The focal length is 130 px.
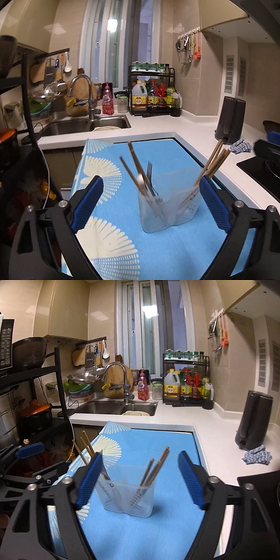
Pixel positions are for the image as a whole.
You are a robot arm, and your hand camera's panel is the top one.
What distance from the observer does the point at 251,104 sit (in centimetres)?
67.6

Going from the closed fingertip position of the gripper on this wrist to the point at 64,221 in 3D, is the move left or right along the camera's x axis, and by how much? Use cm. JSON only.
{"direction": "left", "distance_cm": 5.5}

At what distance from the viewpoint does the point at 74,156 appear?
26.53 inches

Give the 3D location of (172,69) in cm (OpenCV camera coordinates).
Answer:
(28.2, -63.3, 104.9)

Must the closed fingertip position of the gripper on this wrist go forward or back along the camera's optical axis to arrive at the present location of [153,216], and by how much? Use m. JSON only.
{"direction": "forward", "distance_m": 0.116}

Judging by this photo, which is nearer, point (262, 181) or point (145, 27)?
point (262, 181)

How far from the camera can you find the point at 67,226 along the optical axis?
0.170 feet

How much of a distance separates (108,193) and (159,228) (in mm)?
194

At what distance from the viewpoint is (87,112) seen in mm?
1053

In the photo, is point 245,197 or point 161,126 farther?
point 161,126

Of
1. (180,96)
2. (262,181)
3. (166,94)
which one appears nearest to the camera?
(262,181)

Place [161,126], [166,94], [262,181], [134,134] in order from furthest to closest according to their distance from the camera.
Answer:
[166,94], [161,126], [134,134], [262,181]

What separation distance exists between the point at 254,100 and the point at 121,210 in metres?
1.031

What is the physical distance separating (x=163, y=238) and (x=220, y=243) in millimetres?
147

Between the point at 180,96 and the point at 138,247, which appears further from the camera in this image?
the point at 180,96

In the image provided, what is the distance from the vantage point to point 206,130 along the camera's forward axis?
0.761 metres

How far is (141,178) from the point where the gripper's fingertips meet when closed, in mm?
90

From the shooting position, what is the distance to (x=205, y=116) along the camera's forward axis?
0.868m

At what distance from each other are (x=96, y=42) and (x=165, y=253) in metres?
1.498

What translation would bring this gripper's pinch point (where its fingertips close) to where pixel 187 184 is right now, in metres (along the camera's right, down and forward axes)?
(0.094, 0.065, 0.142)

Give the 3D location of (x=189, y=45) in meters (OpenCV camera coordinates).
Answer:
(0.348, -0.702, 0.745)

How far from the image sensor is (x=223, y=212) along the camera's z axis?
0.061 metres

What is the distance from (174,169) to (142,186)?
0.311 meters

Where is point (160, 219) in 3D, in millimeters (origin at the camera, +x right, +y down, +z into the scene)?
(42, 176, 255)

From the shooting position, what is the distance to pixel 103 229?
26.9 cm

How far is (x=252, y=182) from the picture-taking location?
0.313 meters

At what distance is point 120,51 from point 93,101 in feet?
1.857
